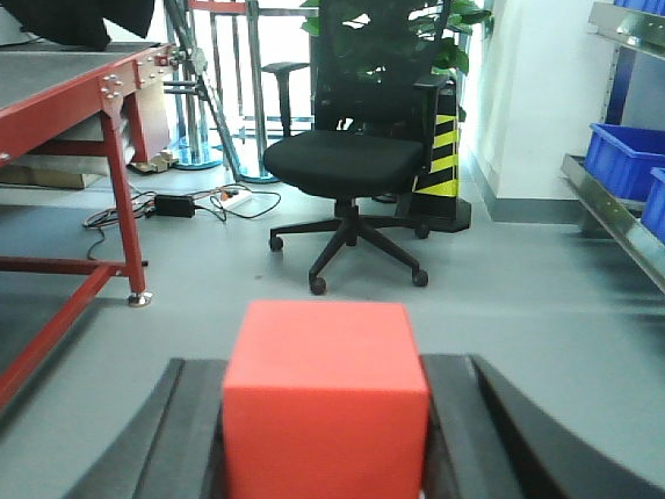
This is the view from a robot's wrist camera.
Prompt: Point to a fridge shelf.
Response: There isn't a fridge shelf in this view.

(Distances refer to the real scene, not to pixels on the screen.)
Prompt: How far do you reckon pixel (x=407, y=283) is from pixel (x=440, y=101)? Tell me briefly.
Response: That's roughly 0.74 m.

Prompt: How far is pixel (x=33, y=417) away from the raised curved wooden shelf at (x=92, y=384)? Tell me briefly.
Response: This photo doesn't show any raised curved wooden shelf.

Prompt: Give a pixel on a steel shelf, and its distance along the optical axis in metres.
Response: (x=627, y=228), 1.65 m

